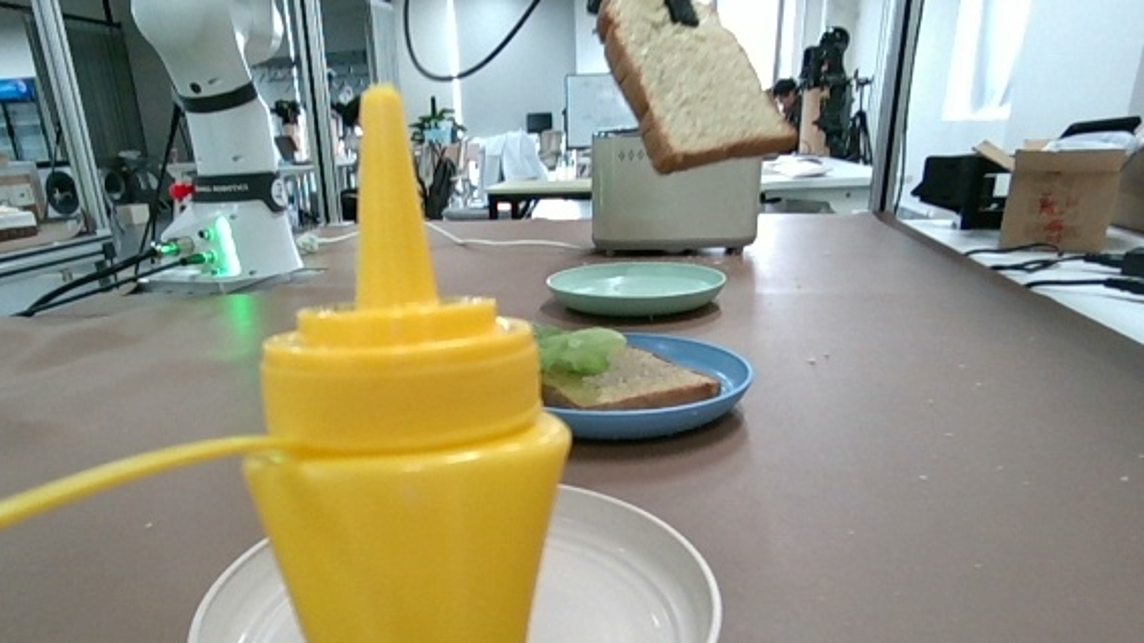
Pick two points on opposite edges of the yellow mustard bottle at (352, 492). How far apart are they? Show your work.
True size: about 3.8 cm
Endpoints: (246, 472), (547, 529)
Apparent size = sqrt((547 - 246)^2 + (529 - 472)^2) = 306 px
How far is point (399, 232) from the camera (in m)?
0.095
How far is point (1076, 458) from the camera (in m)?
0.445
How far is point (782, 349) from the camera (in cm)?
67.8
